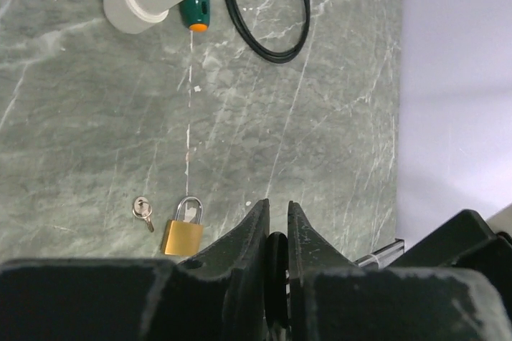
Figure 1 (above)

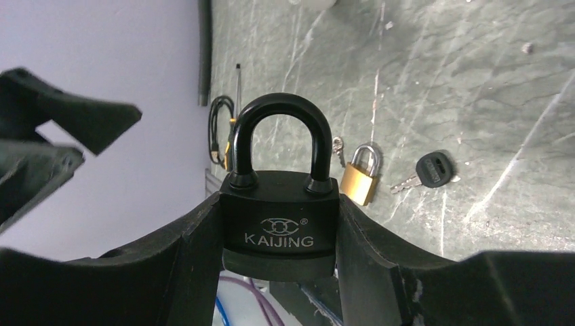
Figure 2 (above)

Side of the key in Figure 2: right.
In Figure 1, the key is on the left.
